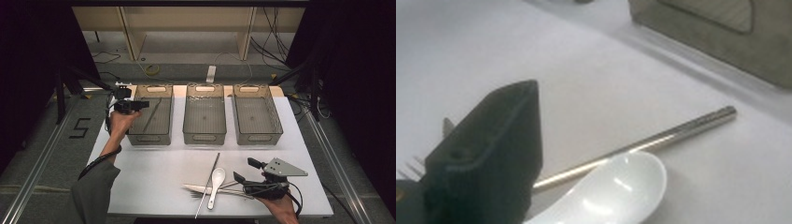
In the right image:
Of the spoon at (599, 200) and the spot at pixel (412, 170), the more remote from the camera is the spot at pixel (412, 170).
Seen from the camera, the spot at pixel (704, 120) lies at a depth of 24.8 cm.
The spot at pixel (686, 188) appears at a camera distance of 22.2 cm.
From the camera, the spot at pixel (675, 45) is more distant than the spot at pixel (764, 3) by 8.2 cm.
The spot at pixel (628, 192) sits 22.1 cm from the camera.
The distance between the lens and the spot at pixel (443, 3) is 42.1 cm.
